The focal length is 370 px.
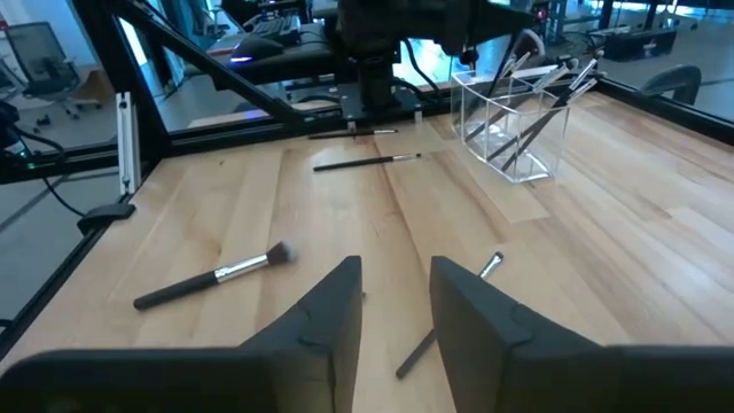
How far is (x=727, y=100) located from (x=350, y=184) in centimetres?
329.5

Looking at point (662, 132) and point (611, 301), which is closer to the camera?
point (611, 301)

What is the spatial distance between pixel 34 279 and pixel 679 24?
16.887ft

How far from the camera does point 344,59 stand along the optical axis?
84.8cm

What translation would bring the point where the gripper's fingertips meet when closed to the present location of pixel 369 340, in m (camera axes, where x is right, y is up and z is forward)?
(-0.006, -0.072, 0.150)

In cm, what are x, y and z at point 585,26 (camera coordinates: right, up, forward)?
(219.9, 180.7, 365.9)

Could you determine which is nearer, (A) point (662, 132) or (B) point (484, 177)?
(B) point (484, 177)

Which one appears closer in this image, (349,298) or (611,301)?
(349,298)

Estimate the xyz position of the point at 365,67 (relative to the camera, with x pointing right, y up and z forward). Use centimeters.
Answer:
(0.3, 21.6, 56.5)

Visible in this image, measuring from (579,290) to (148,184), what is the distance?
1.727 ft

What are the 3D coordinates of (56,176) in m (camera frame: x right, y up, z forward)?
(-0.484, 0.053, 0.584)

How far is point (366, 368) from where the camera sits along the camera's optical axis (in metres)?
0.241

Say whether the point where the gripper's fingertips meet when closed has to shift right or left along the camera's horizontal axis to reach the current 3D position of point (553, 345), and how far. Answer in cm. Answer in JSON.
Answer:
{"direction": "right", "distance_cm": 2.0}

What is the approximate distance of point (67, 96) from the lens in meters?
3.576

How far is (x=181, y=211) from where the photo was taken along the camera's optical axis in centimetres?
43.9

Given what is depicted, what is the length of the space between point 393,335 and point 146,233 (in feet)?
1.001

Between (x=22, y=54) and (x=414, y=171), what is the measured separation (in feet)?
14.514

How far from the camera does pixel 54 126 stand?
132.17 inches

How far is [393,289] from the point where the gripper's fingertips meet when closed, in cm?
19.3

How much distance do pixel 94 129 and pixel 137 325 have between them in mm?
3682

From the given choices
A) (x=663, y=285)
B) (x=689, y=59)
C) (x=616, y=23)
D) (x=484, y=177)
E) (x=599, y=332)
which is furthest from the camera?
(x=616, y=23)

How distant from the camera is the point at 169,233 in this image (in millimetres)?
402

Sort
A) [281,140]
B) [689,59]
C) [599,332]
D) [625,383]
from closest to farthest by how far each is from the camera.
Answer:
[625,383] → [599,332] → [281,140] → [689,59]

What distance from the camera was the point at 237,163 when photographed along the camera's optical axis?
53.5cm

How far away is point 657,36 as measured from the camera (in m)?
3.405

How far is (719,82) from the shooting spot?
2780 mm

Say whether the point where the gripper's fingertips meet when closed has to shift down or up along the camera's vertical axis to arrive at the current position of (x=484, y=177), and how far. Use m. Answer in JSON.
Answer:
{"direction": "up", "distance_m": 0.055}
